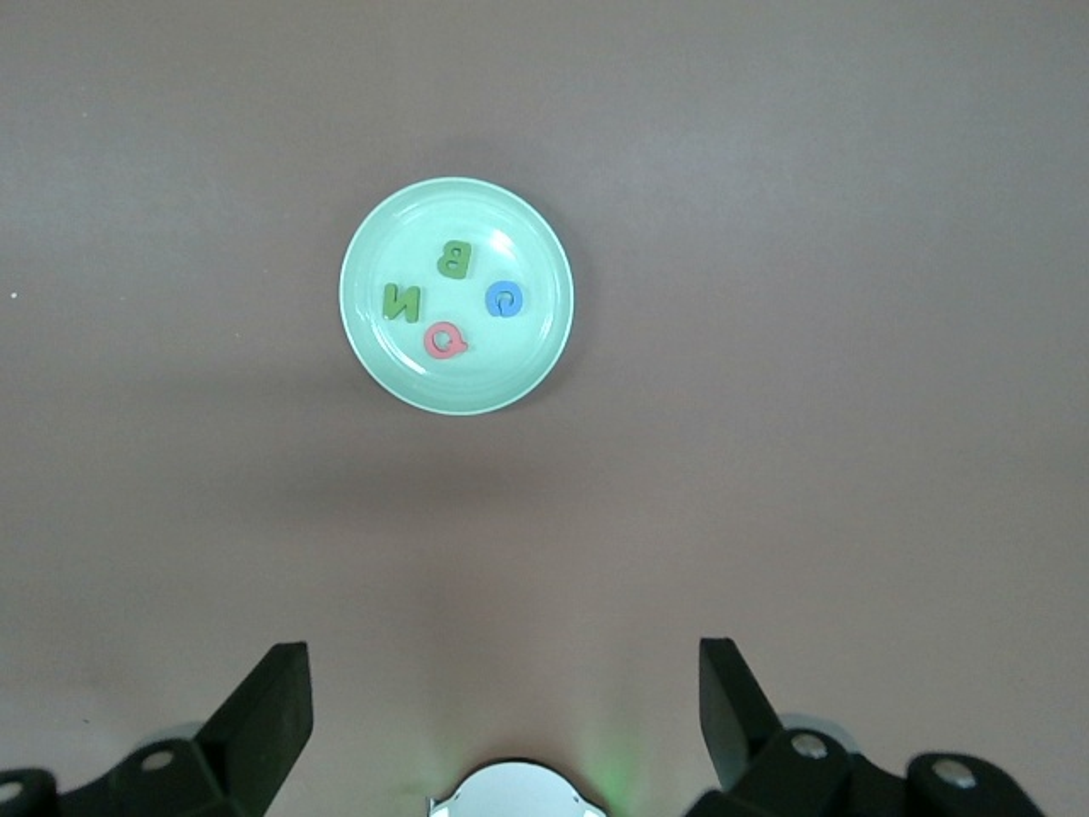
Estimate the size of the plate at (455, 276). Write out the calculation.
True size ~ 19.8 cm
Opposite edges: (456, 179), (456, 414)
Size in pixels = 414 - 179 = 235 px
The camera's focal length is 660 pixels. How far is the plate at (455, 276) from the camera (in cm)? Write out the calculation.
Distance from the camera = focal length * true size / size in pixels = 660 * 19.8 / 235 = 55.6 cm
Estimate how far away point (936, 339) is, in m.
0.573
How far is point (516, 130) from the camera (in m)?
0.549
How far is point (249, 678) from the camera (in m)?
0.130
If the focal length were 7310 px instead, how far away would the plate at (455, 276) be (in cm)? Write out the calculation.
Distance from the camera = focal length * true size / size in pixels = 7310 * 19.8 / 235 = 615.9 cm
